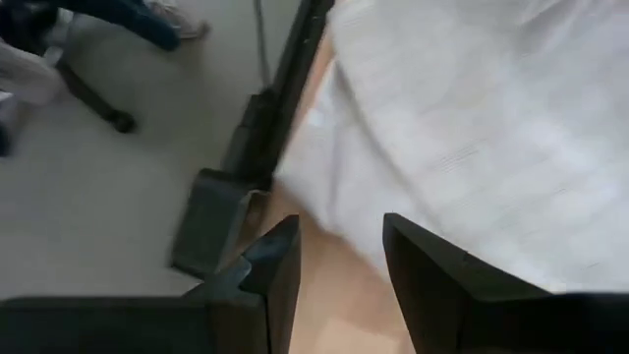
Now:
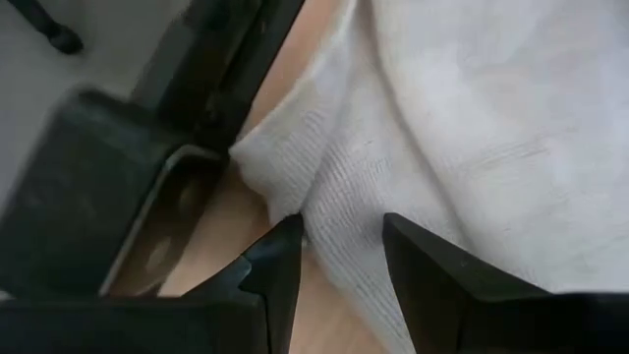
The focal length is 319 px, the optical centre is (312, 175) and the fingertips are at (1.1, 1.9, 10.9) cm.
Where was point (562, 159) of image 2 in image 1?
[488, 156]
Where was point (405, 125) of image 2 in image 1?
[382, 153]
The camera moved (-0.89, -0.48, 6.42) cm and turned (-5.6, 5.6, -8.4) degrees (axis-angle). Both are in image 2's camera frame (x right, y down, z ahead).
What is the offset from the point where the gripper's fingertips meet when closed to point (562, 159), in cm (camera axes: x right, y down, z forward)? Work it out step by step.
Same point in image 1: (488, 156)
Lens distortion: small
With the camera's turn undone = (488, 156) rotated by (5.6, -5.6, 8.4) degrees = (453, 149)
Parallax in x = 453 - 562 = -109 px
Pixels from centre = 453 - 312 = 141 px
Depth = (focal length * move right - pixels from centre * move ahead) / parallax = (319 * (-0.89) - 141 * 6.42) / (-109) = (-283.91 - 905.22) / (-109) = -1189.13 / (-109) = 10.9 cm
Right of the camera ≈ 8.7 cm
Down from the camera ≈ -0.5 cm
From the fingertips = (right, down, depth) - fingertips = (8.7, -0.5, 10.9) - (1.1, 1.9, 10.9) = (7.6, -2.4, 0.0) cm
If I closed now, would that point be between the fingertips? no
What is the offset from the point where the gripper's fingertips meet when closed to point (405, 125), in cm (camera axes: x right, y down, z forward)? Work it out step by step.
Same point in image 1: (382, 153)
Lens distortion: small
With the camera's turn undone = (382, 153) rotated by (5.6, -5.6, 8.4) degrees = (355, 130)
Parallax in x = 355 - 405 = -50 px
Pixels from centre = 355 - 312 = 43 px
Depth = (focal length * move right - pixels from centre * move ahead) / parallax = (319 * (-0.89) - 43 * 6.42) / (-50) = (-283.91 - 276.06) / (-50) = -559.97 / (-50) = 11.2 cm
Right of the camera = (x - centre x) * depth / focal length = (405 - 312) * 11.2 / 319 = 3.3 cm
Down from the camera = (y - centre y) * depth / focal length = (125 - 175) * 11.2 / 319 = -1.8 cm
From the fingertips = (right, down, depth) - fingertips = (3.3, -1.8, 11.2) - (1.1, 1.9, 10.9) = (2.2, -3.7, 0.3) cm
If I closed now, would that point be between the fingertips? no
